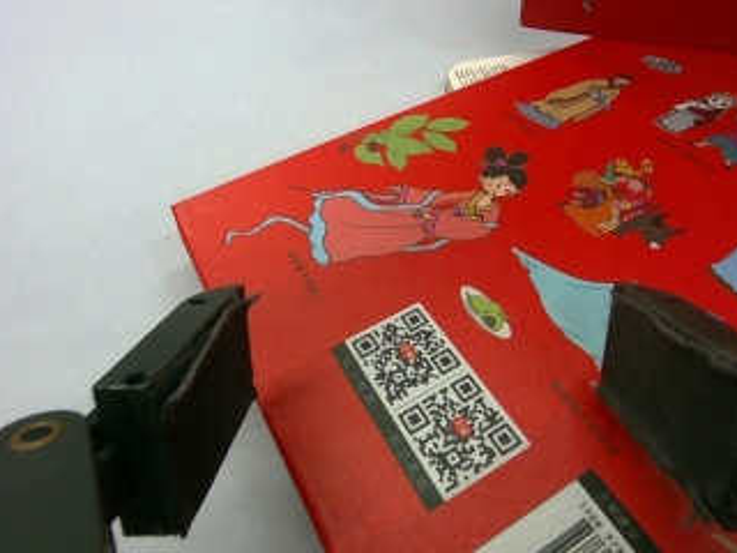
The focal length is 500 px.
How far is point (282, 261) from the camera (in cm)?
13.8
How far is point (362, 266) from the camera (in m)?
0.135
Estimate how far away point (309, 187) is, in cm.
15.5
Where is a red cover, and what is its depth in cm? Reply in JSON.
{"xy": [689, 146], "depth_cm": 15.9}
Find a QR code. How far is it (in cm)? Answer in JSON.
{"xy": [447, 429], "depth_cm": 10.6}
